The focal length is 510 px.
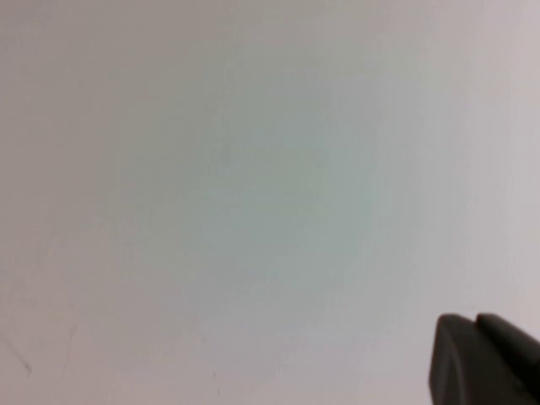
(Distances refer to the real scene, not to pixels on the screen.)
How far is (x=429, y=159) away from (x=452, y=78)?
0.060 meters

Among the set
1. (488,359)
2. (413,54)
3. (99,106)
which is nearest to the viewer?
(488,359)

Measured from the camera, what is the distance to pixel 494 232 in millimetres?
373

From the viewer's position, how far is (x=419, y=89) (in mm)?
362

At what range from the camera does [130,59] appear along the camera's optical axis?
33.5cm

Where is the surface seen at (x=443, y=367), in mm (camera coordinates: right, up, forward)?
(37, -33, 110)

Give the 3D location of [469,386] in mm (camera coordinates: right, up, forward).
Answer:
(33, -29, 86)

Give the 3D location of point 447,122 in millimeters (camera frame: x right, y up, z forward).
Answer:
(127, 64, 365)

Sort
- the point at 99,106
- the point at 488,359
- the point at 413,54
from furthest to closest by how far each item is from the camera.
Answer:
1. the point at 413,54
2. the point at 99,106
3. the point at 488,359

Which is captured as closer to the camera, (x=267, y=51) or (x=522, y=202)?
(x=267, y=51)

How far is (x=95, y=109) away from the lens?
334 mm

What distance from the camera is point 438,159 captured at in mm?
365

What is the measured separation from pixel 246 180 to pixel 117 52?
117mm

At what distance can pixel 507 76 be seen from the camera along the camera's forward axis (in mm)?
368

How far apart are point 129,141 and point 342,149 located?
14.4cm

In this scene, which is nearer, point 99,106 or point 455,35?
point 99,106

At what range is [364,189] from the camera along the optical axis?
1.177 feet

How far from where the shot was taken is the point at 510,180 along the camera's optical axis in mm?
373

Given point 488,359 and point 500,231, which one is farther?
point 500,231

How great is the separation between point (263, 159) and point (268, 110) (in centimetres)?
3.3

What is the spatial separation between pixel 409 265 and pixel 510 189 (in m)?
0.093

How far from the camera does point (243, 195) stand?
0.349 m

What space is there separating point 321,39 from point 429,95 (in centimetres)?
8.6
